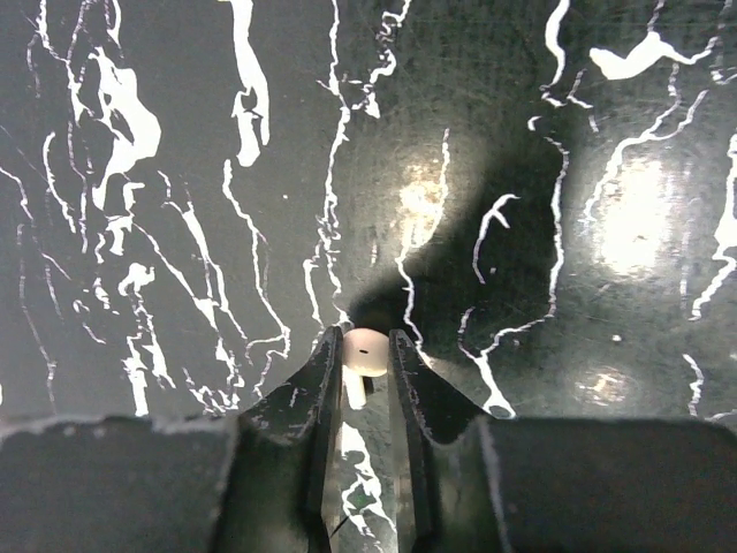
**Question:** What depth would a depth sensor at the camera report for the surface at <464, 336>? A rough figure will do. Tell me briefly.
**Answer:** Close to 145 mm.

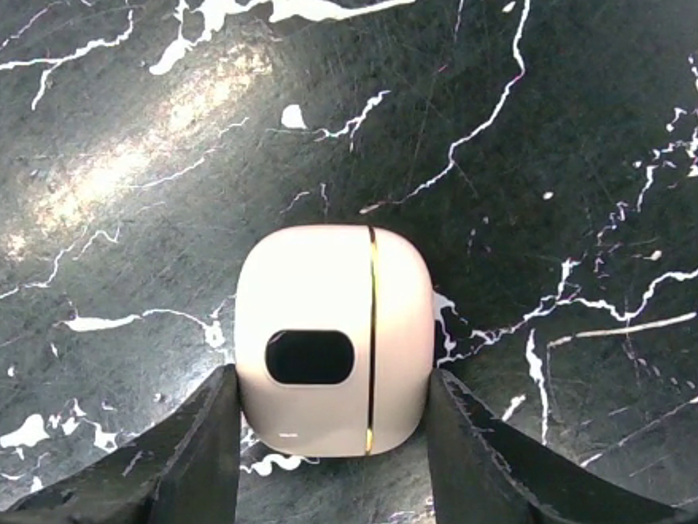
**Question:** What depth would a depth sensor at the camera report for the surface at <11, 340>? A rough figure will do. Tell me briefly.
**Answer:** Close to 163 mm.

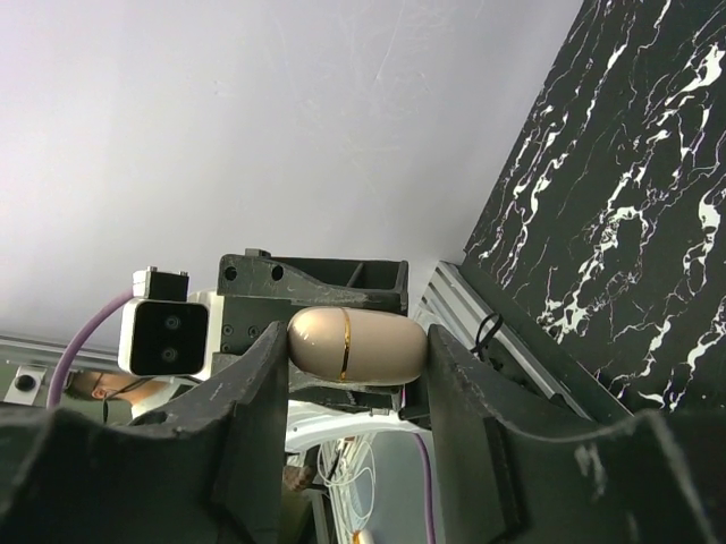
**Question:** What depth would a depth sensor at the camera report for the surface at <220, 201>? A rough figure will do. Tell me briefly.
**Answer:** Close to 641 mm.

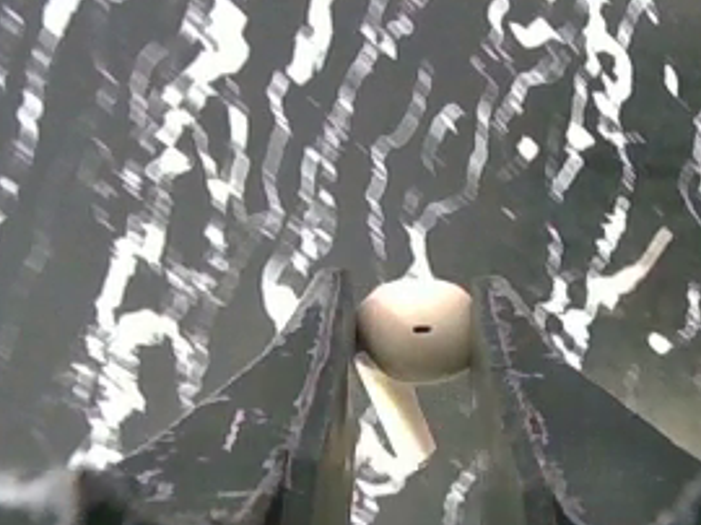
**Question:** What depth would a depth sensor at the camera report for the surface at <668, 263>? A rough figure will do. Tell me briefly.
**Answer:** Close to 347 mm.

